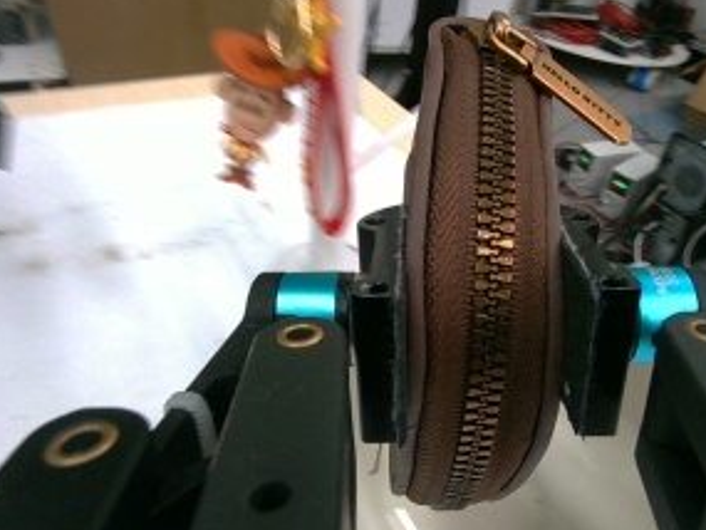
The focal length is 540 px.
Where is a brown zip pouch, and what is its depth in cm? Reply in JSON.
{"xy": [479, 253], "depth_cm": 9.5}
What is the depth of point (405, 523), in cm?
21.4
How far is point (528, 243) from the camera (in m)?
0.097
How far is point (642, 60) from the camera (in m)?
2.557
